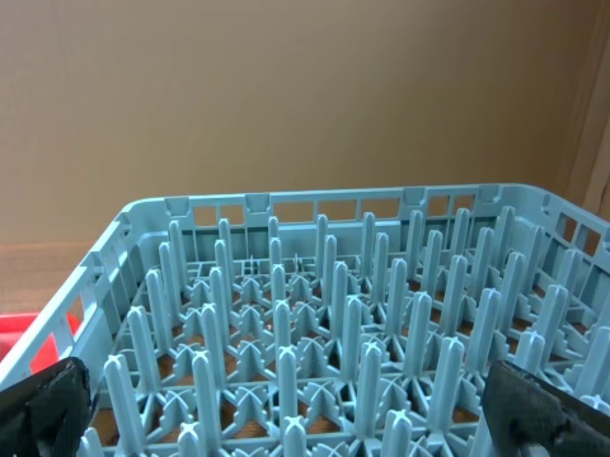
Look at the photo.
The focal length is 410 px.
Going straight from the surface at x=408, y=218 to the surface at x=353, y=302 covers 21.3 cm.
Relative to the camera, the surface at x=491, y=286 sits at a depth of 45.6 cm.
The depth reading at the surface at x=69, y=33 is 48.9 cm.
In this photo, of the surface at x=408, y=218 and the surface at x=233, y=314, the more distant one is the surface at x=408, y=218.
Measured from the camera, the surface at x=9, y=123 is 51.9 cm away.
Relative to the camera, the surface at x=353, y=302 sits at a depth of 30.0 cm.
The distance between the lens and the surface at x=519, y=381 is 8.4 cm.
